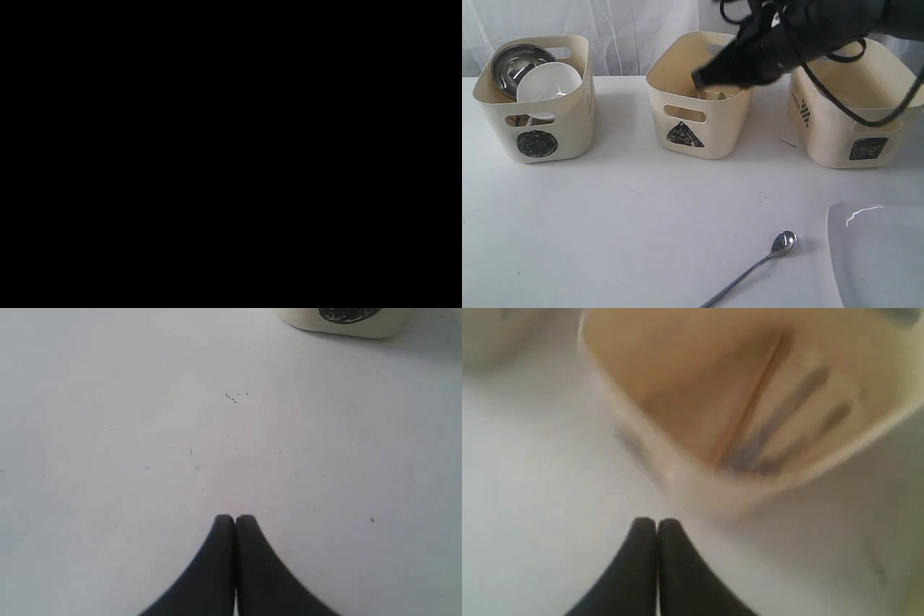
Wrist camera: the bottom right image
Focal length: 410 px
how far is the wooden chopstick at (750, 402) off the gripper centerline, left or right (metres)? 0.096m to the right
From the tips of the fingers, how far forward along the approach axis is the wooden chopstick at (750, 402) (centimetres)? 29.1cm
